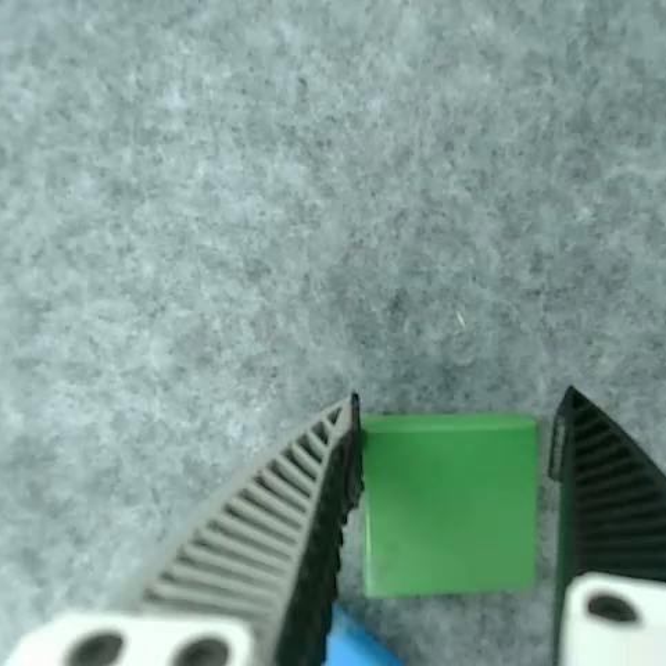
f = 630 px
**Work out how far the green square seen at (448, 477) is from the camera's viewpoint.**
12.5cm

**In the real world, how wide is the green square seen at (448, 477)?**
3.4cm

